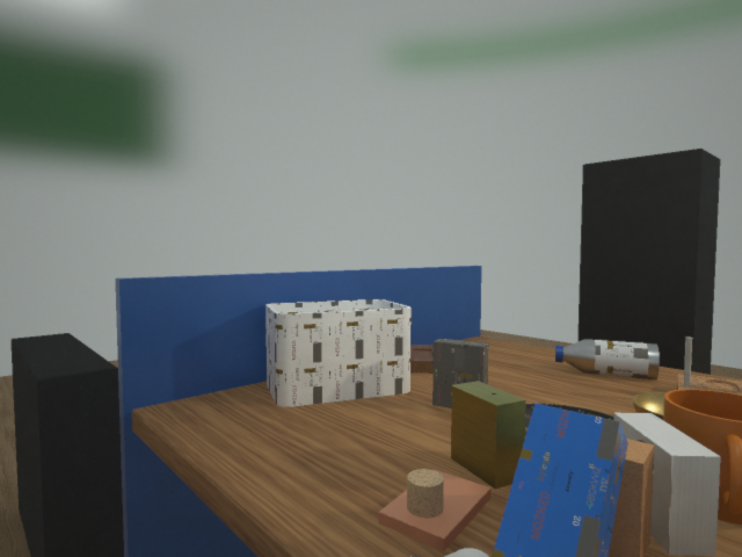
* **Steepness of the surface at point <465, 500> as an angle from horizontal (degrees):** 0°
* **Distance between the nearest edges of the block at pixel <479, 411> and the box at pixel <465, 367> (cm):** 12.0 cm
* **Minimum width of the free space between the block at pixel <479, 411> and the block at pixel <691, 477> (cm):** 7.4 cm
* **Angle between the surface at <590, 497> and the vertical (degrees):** 40°
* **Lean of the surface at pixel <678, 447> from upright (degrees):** 90°
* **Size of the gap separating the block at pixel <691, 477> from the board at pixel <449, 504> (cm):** 10.9 cm
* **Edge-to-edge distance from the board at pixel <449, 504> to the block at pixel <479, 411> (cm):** 1.7 cm
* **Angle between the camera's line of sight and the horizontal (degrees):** 4°
